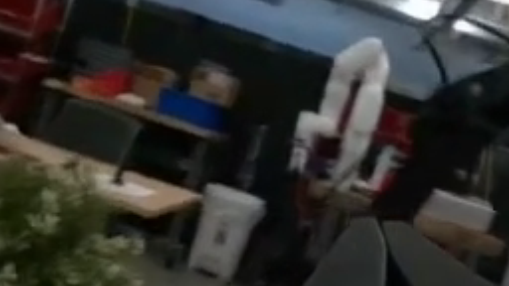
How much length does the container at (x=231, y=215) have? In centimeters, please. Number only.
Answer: 65.9
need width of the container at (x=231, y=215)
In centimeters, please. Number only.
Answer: 38.4
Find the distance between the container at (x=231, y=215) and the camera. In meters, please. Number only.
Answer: 4.997
